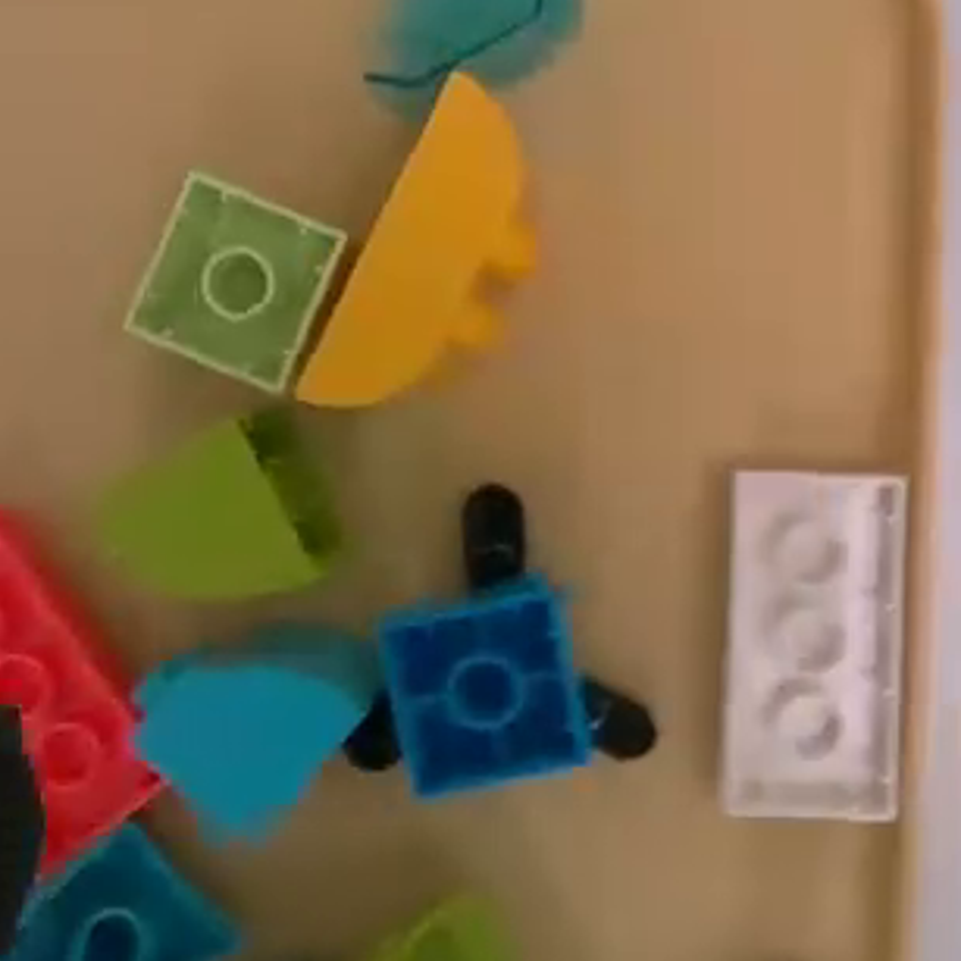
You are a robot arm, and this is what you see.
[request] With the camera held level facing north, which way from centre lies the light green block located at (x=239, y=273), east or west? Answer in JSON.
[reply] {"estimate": "west"}
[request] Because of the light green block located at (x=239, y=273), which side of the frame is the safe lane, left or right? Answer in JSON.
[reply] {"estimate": "right"}
